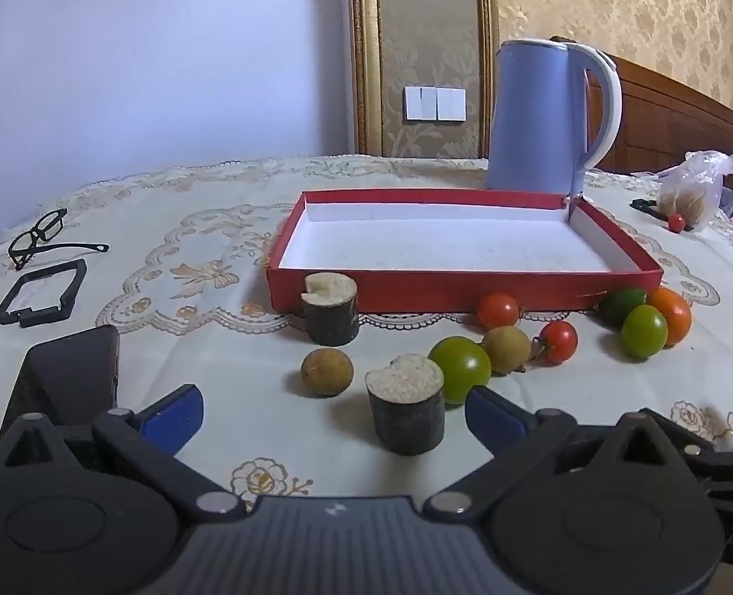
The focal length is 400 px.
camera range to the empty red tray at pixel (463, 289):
0.259 m
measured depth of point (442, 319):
0.265 m
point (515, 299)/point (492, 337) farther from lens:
Point (515, 299)
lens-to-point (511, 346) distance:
0.209 m
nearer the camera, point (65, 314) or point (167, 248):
Point (65, 314)
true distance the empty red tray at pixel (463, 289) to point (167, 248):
0.296 m
